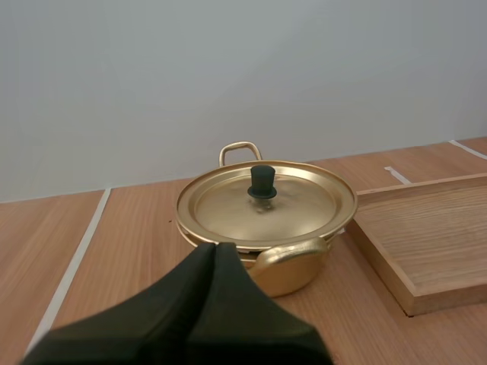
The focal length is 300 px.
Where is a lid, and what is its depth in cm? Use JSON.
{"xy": [259, 204], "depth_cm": 27.4}
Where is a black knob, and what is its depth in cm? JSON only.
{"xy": [262, 189], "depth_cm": 27.7}
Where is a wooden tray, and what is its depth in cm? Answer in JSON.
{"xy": [420, 233], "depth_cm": 32.0}
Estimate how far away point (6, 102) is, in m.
0.392
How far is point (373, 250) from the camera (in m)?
0.291
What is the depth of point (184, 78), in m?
0.414
